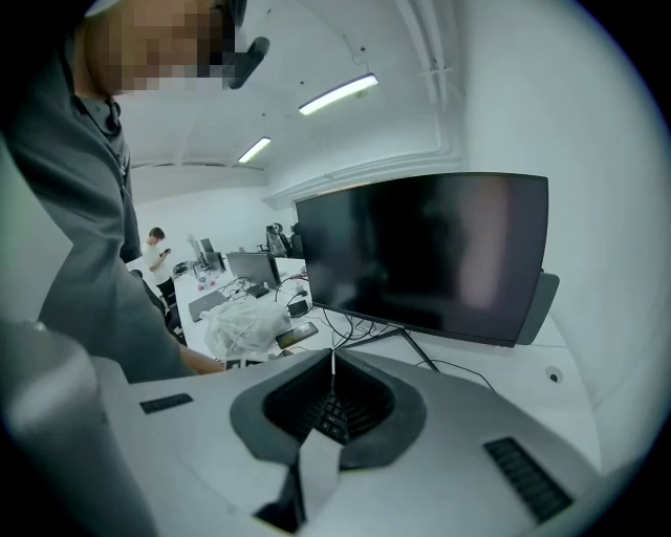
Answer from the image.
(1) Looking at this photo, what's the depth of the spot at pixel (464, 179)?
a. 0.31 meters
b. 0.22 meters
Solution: b
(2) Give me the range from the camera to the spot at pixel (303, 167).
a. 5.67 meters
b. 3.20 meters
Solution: b
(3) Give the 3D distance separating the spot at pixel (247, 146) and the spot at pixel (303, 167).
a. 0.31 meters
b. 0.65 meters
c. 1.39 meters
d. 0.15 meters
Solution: c
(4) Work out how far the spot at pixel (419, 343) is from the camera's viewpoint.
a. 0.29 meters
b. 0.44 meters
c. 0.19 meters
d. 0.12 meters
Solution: b
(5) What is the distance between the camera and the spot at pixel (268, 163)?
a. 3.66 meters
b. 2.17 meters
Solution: a
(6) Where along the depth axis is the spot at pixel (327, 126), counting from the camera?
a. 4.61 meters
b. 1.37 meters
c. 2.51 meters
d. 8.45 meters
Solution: c
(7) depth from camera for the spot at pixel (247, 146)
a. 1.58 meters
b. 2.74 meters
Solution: b
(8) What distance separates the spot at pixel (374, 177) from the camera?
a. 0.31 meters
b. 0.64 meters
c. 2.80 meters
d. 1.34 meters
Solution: c
